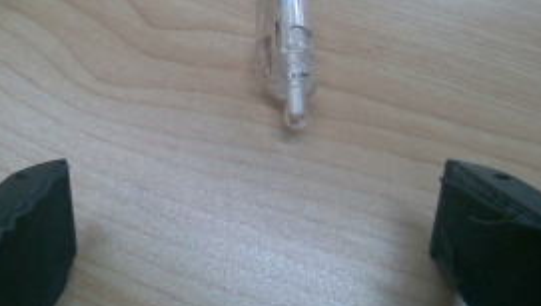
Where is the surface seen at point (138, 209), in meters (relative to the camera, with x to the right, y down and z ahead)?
(-0.032, 0.014, 0.103)

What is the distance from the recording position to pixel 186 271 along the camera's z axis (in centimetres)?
9.8

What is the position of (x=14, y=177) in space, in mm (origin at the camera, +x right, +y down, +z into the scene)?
(-47, 4, 74)

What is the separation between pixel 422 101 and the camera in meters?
0.128

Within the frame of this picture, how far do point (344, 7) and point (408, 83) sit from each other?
33 millimetres

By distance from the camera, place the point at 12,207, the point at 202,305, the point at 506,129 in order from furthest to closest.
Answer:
the point at 506,129, the point at 202,305, the point at 12,207

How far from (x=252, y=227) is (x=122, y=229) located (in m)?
0.031

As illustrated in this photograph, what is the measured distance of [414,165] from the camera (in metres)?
0.118

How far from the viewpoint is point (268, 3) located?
0.139m

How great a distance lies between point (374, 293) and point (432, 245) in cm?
1.8

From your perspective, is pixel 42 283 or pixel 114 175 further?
pixel 114 175

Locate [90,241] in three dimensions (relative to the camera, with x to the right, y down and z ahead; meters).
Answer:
(-0.043, 0.021, 0.098)

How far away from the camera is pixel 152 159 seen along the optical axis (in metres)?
0.110

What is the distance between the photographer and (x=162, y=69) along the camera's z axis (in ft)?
0.406

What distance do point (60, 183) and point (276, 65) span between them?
71 mm

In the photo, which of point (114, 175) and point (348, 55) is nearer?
point (114, 175)

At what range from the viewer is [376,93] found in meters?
0.127

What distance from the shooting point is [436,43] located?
139 millimetres

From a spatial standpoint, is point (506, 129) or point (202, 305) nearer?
point (202, 305)

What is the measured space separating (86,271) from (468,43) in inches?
4.96

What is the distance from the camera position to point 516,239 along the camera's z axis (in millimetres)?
74

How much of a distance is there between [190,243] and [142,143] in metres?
0.030

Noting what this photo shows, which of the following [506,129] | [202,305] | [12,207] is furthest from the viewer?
[506,129]
